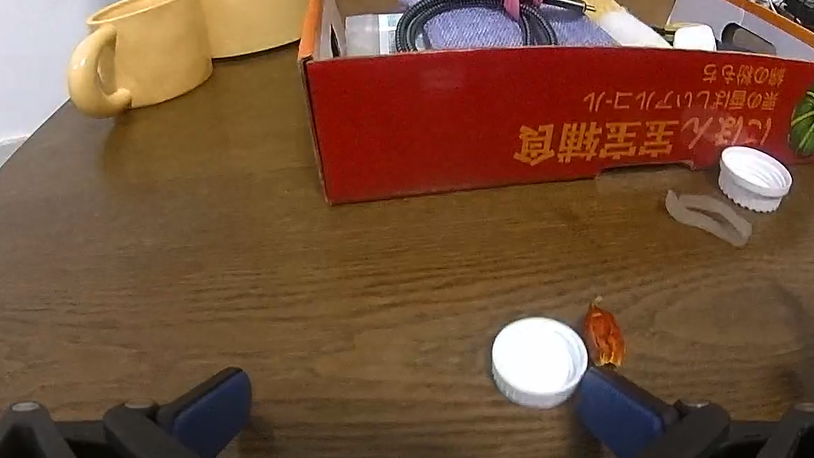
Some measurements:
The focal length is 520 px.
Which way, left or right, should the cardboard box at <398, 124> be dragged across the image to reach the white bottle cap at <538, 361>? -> right
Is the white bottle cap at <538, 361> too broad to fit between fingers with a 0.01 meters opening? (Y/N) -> Y
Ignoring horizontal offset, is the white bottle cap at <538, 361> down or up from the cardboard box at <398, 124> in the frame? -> down
